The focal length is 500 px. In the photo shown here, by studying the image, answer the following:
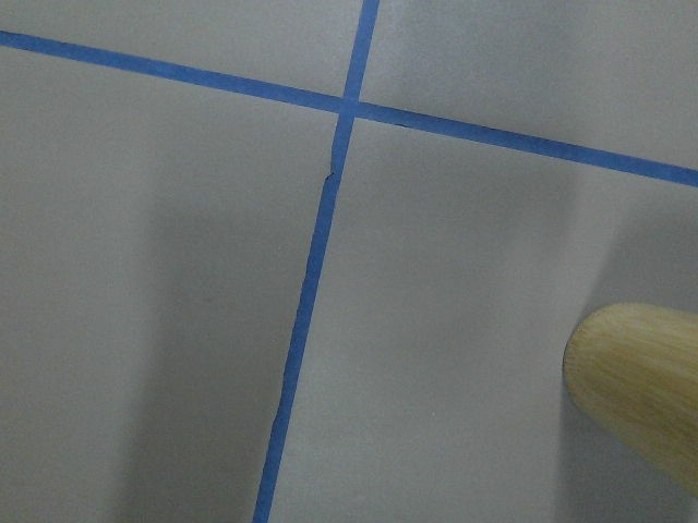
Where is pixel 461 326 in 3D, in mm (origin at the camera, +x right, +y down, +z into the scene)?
(71, 42, 321)

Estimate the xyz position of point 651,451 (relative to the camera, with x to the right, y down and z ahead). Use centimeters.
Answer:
(13.0, 8.3, 21.7)

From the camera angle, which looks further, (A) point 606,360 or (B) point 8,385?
(B) point 8,385

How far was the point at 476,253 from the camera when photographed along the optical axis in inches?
12.56

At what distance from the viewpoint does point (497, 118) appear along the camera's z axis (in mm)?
316

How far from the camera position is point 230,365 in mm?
327

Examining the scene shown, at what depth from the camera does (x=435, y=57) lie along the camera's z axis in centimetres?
31.6

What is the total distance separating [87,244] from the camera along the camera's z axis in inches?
12.86

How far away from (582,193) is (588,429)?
0.150 metres

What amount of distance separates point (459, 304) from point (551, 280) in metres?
0.059

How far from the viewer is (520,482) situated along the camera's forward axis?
323mm

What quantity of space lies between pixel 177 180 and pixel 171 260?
0.052 metres

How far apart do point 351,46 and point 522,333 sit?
212mm

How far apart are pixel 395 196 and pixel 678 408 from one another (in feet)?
0.610

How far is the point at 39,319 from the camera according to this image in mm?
329

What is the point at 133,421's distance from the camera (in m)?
0.330

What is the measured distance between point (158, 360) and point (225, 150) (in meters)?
0.142

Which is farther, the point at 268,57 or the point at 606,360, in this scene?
the point at 268,57

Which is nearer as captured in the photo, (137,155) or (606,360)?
(606,360)

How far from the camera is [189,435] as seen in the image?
32.9cm

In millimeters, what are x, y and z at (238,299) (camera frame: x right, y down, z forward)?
(-72, 25, 325)
